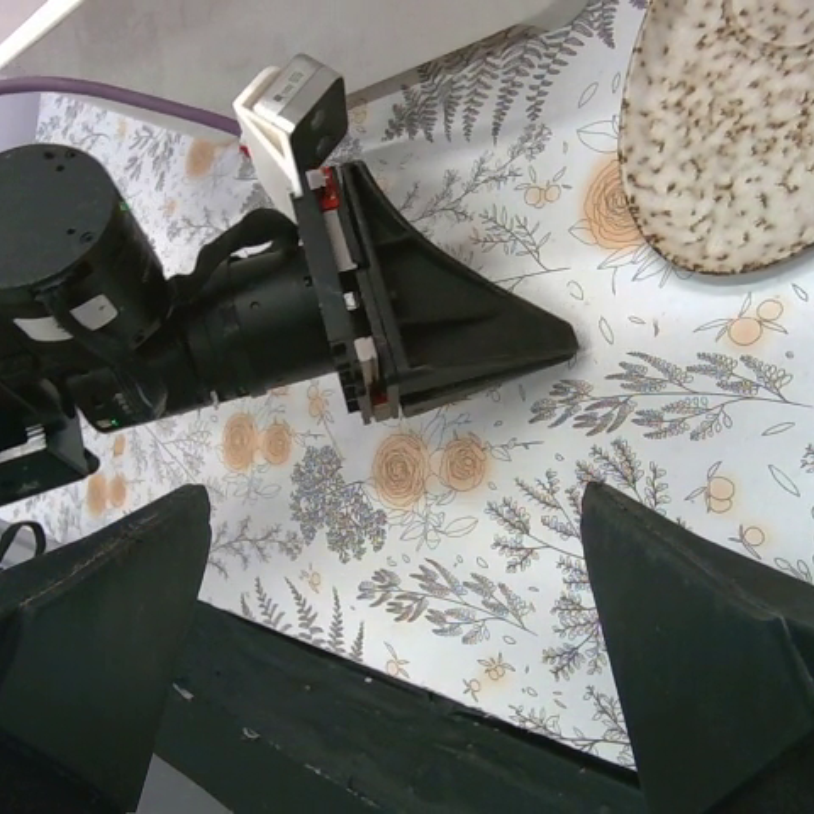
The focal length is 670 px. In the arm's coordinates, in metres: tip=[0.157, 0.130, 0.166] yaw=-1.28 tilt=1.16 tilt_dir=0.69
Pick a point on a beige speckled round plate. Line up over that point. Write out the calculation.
Beige speckled round plate: at (775, 111)
Going straight down, the gripper lands at: (661, 502)
Error right in the picture ~ 0.053 m
Error up in the picture ~ 0.144 m
Picture right, in the arm's axes = (cos(yaw), sin(yaw)) = (cos(-1.28), sin(-1.28)) = (0.287, -0.958)
Picture up, in the arm's axes = (-sin(yaw), cos(yaw)) = (0.958, 0.287)
Move = error right * picture right + error up * picture up = 0.053 * (0.287, -0.958) + 0.144 * (0.958, 0.287) = (0.153, -0.009) m
Goal = tip + move = (0.157, 0.130) + (0.153, -0.009) = (0.310, 0.121) m
Distance to move = sqrt(0.153**2 + (-0.009)**2) = 0.153 m
Already lined up (within 0.02 m)? 0.153 >= 0.02, so no
